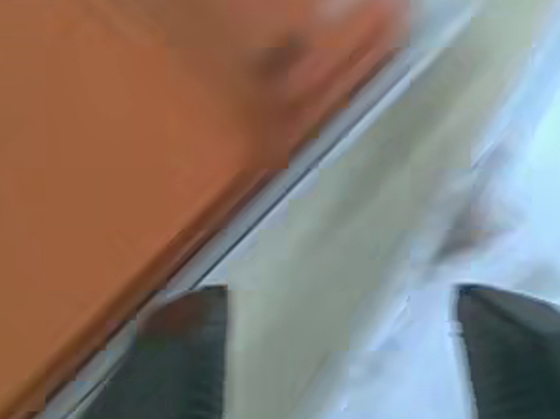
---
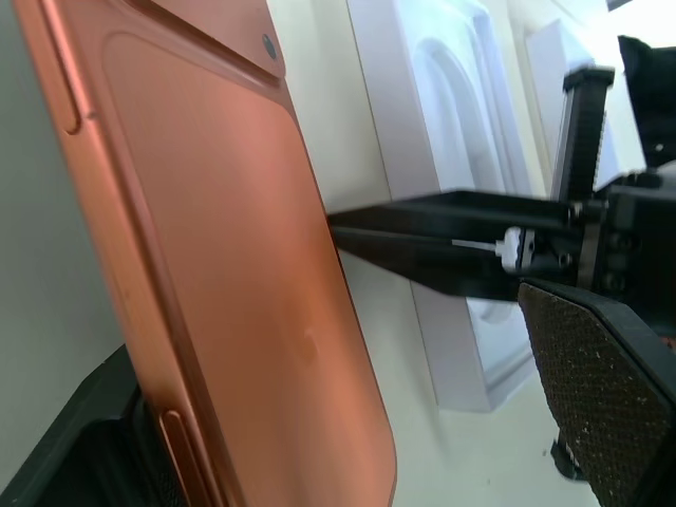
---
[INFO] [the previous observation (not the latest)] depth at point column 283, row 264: 6.6 in
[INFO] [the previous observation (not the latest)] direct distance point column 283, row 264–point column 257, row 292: 0.4 in
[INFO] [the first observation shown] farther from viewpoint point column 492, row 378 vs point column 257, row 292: Point column 257, row 292
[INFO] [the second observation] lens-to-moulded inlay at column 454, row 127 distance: 8.4 in
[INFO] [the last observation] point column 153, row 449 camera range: 2.4 in
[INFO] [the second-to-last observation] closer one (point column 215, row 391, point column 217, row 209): Point column 215, row 391
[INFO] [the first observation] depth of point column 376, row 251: 6.8 in
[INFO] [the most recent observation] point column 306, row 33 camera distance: 5.9 in
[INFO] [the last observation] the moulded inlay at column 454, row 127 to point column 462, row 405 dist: 5.3 in
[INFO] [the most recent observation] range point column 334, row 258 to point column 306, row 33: 3.5 in
